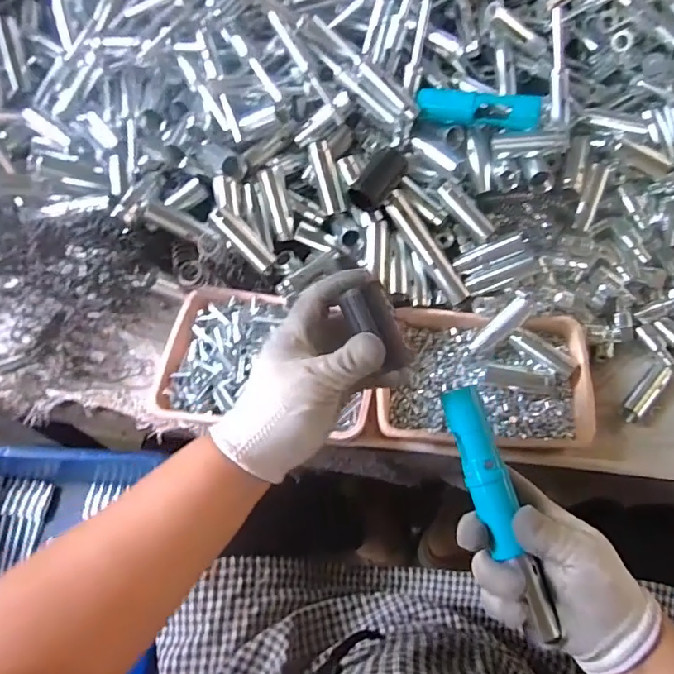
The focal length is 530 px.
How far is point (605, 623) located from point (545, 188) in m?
0.378

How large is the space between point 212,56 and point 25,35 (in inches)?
9.13

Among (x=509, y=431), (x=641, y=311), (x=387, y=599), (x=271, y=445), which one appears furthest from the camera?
(x=387, y=599)

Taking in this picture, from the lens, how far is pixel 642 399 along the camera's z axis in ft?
1.595

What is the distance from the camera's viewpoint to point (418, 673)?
0.323 metres

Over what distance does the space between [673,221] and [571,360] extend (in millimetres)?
196

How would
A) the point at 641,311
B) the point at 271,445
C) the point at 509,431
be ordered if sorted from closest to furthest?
the point at 271,445
the point at 509,431
the point at 641,311

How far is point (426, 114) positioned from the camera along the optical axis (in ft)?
1.785

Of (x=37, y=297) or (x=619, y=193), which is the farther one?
(x=37, y=297)

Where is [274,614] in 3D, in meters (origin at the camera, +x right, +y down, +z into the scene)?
(-0.060, 0.294, 0.562)

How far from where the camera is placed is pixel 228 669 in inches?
20.50

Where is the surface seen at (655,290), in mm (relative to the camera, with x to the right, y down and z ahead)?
(364, -52, 552)

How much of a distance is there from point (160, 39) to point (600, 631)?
0.627m

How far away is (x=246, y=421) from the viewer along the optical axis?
34.6 cm

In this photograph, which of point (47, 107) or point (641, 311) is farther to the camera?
point (47, 107)

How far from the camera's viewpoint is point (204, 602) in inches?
21.94

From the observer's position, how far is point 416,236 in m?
0.527

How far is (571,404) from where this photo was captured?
49.4 cm

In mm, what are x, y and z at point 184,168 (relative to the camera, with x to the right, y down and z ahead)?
(-150, -171, 571)

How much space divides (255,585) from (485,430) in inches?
13.65

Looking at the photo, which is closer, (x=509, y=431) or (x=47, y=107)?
(x=509, y=431)

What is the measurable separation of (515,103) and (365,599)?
1.824 ft

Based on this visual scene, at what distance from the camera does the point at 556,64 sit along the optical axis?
510 millimetres
